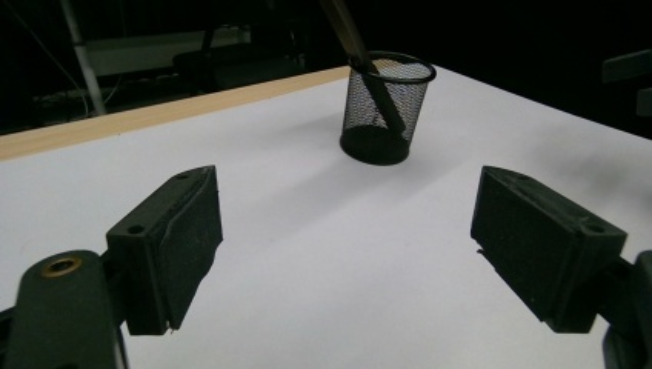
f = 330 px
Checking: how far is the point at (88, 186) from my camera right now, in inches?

It's 11.6 in away.

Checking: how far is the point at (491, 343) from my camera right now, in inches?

It's 8.5 in away.

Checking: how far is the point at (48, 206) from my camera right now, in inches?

It's 10.7 in away.

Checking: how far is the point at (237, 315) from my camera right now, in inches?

It's 8.4 in away.

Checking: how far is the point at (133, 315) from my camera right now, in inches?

It's 2.8 in away.

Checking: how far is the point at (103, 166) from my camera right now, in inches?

It's 12.6 in away.

